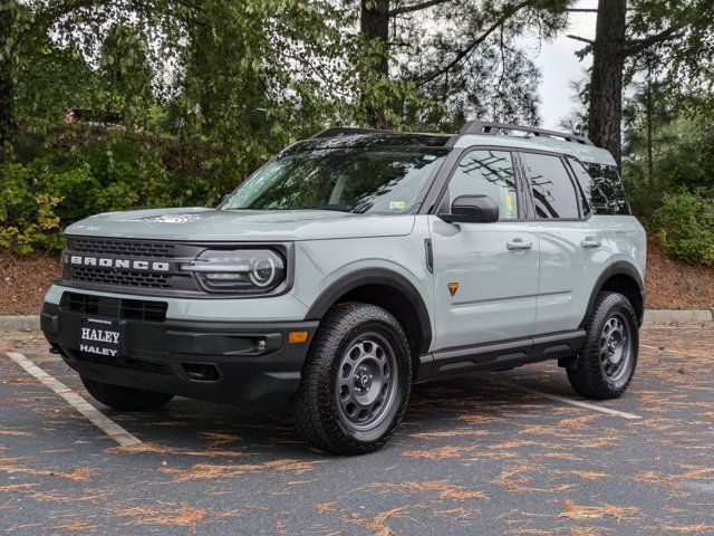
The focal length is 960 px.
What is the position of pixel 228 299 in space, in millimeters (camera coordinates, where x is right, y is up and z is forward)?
(-666, -164, 4961)

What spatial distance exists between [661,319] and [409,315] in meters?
9.52

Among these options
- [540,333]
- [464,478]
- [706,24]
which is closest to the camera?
[464,478]

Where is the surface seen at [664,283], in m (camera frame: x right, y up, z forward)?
(5.05, -0.25, 15.77)

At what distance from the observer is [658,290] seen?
15469 mm

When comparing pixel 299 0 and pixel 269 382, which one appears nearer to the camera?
pixel 269 382

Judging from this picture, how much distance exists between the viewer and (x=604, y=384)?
7.32 meters

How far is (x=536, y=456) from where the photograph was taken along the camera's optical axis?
553 centimetres

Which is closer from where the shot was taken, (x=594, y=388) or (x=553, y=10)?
(x=594, y=388)

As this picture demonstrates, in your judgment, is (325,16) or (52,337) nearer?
(52,337)

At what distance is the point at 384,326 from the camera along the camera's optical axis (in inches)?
215

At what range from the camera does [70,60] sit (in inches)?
501

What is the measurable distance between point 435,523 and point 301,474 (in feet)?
3.30

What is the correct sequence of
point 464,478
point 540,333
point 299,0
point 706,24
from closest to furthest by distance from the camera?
point 464,478, point 540,333, point 299,0, point 706,24

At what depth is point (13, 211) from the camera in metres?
13.0

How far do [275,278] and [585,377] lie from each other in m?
3.20

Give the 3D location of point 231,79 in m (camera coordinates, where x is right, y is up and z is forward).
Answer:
(-1.56, 2.34, 11.93)

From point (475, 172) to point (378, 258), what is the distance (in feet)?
4.23

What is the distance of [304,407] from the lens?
518 centimetres

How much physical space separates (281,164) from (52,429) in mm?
2362

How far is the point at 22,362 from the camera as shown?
8.70 metres

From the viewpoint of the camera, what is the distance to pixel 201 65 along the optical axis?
40.3 feet

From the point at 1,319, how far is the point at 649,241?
36.4 feet
